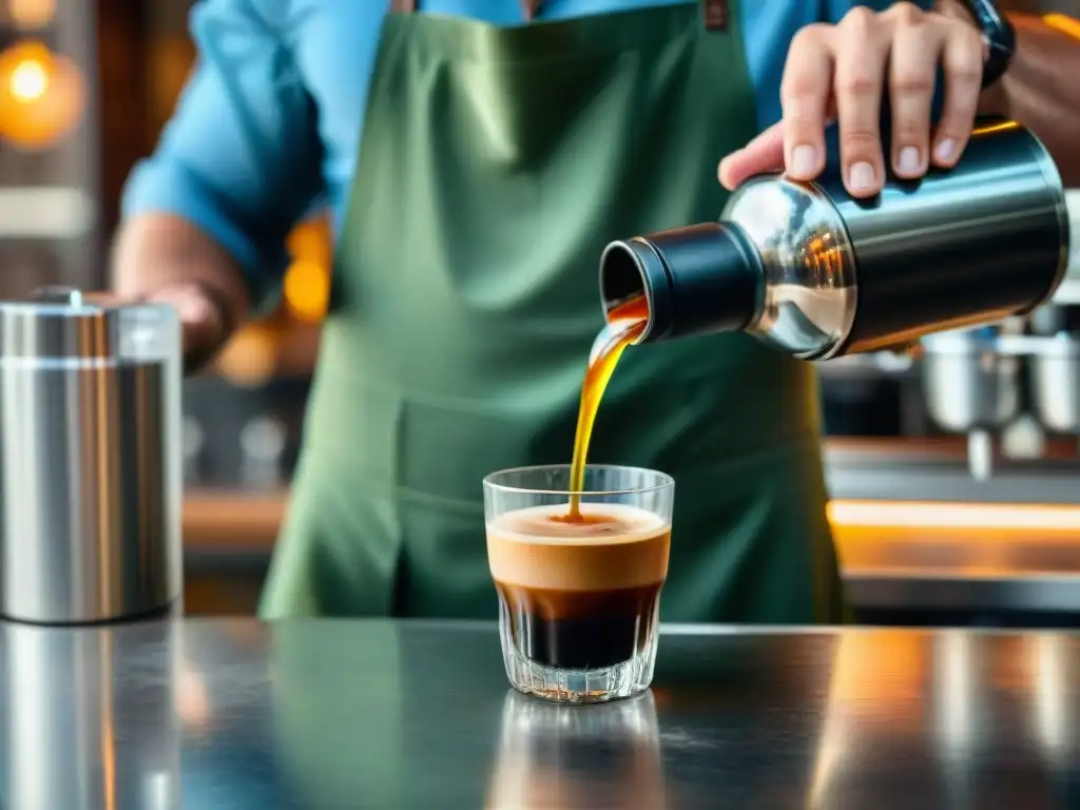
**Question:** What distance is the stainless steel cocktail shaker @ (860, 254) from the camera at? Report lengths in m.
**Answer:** I'd say 0.788 m.

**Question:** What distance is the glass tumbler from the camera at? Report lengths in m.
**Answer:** I'd say 0.763 m.

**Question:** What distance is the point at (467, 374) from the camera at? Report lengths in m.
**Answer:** I'd say 1.027 m.

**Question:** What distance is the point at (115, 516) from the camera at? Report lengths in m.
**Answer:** I'd say 0.872 m.

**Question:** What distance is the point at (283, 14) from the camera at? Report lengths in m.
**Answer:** I'd say 1.079 m.

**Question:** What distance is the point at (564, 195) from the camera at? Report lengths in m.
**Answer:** I'd say 1.016 m.

